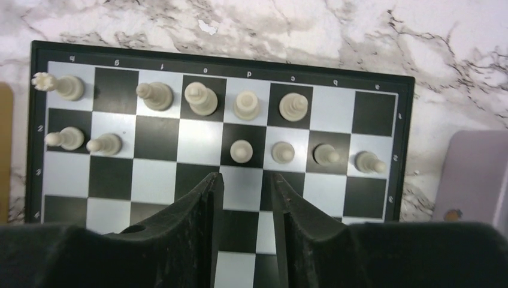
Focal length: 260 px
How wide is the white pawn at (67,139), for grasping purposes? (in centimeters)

1.5

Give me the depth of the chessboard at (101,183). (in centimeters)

18.9

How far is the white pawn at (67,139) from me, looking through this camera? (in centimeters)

17.8

